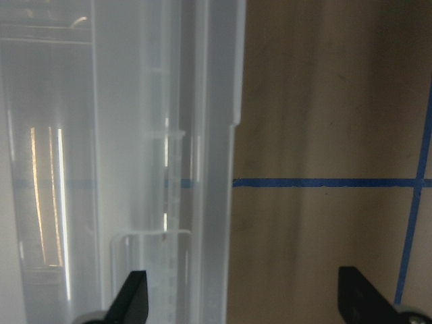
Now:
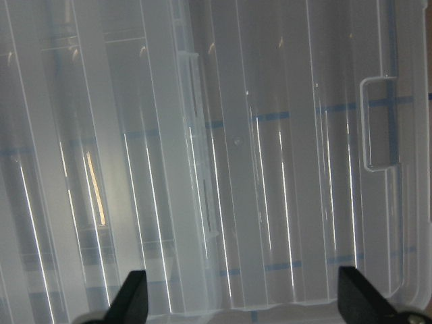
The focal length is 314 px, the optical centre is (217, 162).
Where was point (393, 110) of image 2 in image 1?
[421, 194]
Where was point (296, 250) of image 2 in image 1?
out of view
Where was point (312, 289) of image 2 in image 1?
out of view
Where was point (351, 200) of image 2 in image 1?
hidden
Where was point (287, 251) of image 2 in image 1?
out of view
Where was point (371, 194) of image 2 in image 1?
hidden
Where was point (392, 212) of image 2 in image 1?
hidden
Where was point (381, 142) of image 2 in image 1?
[398, 231]
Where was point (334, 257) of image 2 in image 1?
out of view
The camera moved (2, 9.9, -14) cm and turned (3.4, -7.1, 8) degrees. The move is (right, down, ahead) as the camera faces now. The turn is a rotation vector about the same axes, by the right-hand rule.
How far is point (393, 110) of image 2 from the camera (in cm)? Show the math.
Same point in image 1: (421, 194)
Lens distortion: small
With the camera's turn undone = (421, 194) rotated by (-3.4, 7.1, -8) degrees = (487, 182)
Parallax in x = 487 − 393 = 94 px
Pixels from centre = 487 − 217 = 270 px
Depth = (focal length × move right − pixels from centre × move ahead) ÷ parallax = (314 × 2 − 270 × (-14)) ÷ 94 = (628 − (-3780)) ÷ 94 = 4408 ÷ 94 = 46.9 cm
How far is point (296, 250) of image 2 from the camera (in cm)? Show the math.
Same point in image 1: out of view, so can't triangulate
Depth ≈ 50.0 cm
